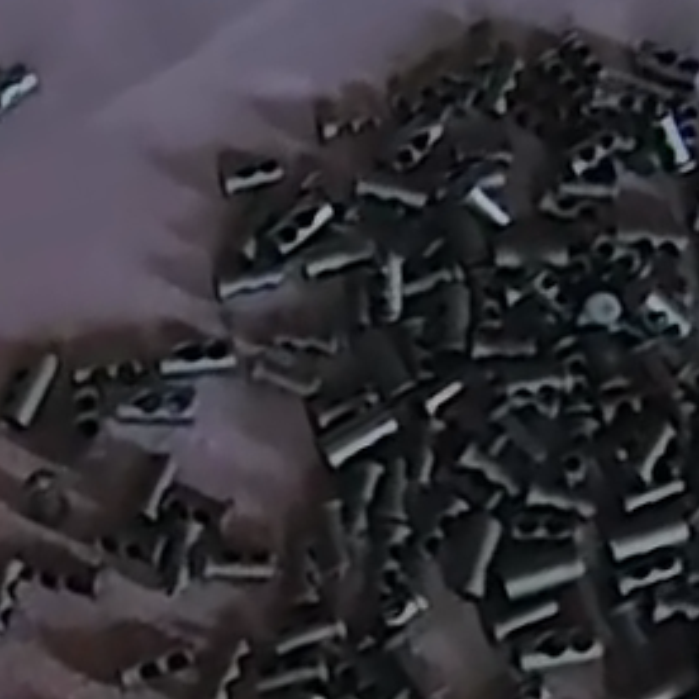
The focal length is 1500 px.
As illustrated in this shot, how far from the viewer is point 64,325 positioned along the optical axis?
1.175ft

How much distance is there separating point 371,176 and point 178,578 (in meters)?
0.111

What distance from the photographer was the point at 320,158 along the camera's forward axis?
379 millimetres

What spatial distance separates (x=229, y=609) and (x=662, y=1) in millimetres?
205

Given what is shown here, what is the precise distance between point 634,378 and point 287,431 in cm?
8.2

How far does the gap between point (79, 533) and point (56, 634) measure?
0.94 inches

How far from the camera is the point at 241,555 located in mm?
330

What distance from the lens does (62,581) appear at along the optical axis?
0.327 metres

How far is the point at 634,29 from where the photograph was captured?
406 millimetres

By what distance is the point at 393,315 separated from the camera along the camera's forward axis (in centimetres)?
35.8

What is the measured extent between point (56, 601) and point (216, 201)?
4.19 inches

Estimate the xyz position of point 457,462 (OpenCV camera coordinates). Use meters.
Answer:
(0.024, 0.025, 0.339)

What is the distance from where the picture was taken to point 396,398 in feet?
1.137

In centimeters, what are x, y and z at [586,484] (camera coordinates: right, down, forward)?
(5.3, 3.0, 33.9)

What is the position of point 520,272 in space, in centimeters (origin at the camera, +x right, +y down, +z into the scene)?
(4.2, -1.9, 36.3)

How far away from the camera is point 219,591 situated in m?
0.329

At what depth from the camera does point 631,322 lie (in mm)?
355
